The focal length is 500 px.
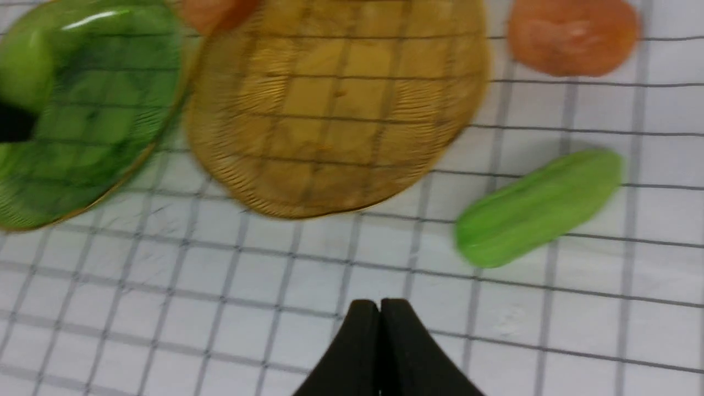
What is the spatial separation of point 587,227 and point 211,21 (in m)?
0.364

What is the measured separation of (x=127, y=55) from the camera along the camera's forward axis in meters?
0.497

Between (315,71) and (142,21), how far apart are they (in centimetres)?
19.1

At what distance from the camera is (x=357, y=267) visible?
384 millimetres

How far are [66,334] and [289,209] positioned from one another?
0.720 ft

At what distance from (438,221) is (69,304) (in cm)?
32.0

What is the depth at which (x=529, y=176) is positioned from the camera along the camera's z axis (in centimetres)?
33.7

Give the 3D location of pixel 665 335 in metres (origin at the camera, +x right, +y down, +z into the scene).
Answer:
(0.197, 0.083, 0.326)

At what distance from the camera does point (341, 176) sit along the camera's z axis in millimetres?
408

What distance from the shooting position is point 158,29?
0.490m

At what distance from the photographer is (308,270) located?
1.283ft

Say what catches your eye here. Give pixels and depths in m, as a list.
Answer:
- amber plate (335, 110): 0.433 m

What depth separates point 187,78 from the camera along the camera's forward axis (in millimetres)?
461

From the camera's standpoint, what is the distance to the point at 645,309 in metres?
0.333

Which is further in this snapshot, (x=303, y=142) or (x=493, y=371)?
(x=303, y=142)

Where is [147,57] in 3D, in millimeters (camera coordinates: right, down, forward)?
(-210, -146, 489)

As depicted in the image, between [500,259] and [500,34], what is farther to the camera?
[500,34]
